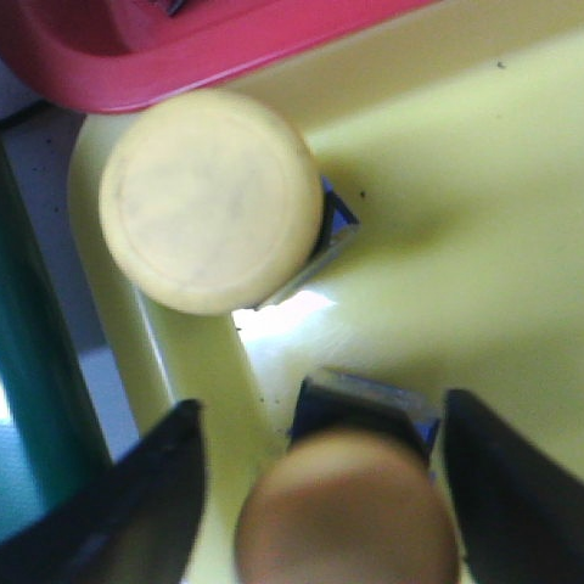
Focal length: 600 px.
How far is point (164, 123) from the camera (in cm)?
10.1
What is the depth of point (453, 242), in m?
0.17
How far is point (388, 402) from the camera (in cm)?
14.2
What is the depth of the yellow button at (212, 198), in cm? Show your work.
True size ≈ 3.8 cm
Endpoints: (131, 281), (287, 124)
Size in pixels = √((287 − 131)² + (281 − 124)²) = 221 px
Depth = focal length × true size ÷ size in pixels = 600 × 3.8 ÷ 221 = 10.3 cm
